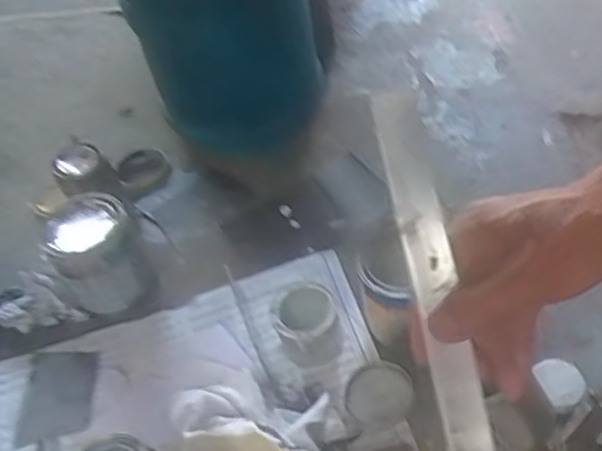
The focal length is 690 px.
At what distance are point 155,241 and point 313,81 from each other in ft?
1.152

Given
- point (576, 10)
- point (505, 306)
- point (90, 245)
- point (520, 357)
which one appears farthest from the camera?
point (576, 10)

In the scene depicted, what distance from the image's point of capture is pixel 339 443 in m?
0.736

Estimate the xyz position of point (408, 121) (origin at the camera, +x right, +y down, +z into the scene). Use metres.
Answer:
(0.166, -0.160, 1.057)

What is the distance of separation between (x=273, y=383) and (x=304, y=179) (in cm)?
35.0

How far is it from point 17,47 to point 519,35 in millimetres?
955

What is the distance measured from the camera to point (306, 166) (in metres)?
1.053

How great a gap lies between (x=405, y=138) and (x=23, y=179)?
2.069 feet

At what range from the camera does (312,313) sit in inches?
32.49

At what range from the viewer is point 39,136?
46.26 inches

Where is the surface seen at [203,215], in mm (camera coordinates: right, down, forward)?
(-139, -14, 992)

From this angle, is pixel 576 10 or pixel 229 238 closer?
pixel 229 238

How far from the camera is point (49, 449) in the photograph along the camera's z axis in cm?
78.4

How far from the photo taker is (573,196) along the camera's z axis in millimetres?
355

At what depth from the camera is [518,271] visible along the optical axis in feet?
1.164

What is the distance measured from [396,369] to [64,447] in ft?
1.263

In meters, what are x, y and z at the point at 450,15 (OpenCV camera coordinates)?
(0.275, -0.386, 1.254)

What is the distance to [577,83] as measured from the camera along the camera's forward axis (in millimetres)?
1100

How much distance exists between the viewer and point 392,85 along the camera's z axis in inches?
44.30

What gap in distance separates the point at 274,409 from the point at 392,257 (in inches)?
10.18

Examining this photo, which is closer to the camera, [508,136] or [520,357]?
[520,357]

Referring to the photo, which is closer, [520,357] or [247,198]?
[520,357]

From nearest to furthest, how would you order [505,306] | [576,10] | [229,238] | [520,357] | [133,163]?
[505,306] → [520,357] → [229,238] → [133,163] → [576,10]
